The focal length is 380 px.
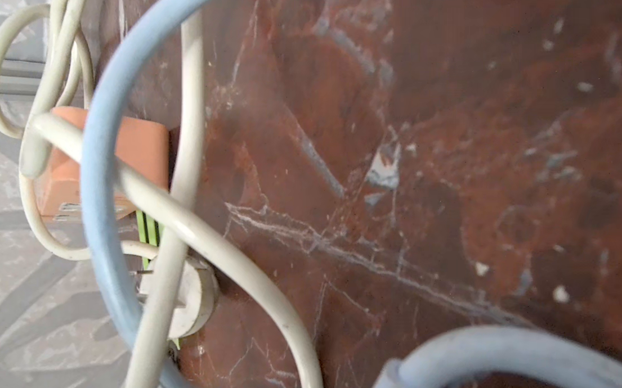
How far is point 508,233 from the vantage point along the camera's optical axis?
71 mm

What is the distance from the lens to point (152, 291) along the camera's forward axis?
0.100m

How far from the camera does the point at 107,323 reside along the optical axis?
418 mm

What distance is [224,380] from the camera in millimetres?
196

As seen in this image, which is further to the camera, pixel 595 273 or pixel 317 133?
pixel 317 133

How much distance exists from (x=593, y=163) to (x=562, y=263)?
0.017 metres

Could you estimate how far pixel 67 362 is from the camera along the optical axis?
38.6cm

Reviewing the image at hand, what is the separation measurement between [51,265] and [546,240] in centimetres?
48.2

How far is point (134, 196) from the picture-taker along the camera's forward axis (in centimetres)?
10.2

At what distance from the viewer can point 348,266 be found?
0.109 meters

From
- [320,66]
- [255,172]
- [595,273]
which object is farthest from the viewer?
[255,172]

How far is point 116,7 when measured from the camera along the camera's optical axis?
0.846ft

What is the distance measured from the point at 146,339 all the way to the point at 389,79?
0.274 feet

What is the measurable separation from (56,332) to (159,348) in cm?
38.2

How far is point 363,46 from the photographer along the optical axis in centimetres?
9.8

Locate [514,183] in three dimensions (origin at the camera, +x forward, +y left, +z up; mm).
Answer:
(69, -39, 2)

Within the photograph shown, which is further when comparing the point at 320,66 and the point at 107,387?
the point at 107,387

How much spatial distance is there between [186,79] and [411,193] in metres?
0.079

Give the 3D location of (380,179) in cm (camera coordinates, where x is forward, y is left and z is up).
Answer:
(9.6, -1.8, 0.3)

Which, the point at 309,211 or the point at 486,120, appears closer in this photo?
the point at 486,120

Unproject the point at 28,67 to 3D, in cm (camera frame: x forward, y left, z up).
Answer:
(48.9, 32.3, 13.2)

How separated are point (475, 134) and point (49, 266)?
0.472m

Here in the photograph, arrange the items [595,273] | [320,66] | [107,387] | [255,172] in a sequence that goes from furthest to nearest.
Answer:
[107,387], [255,172], [320,66], [595,273]
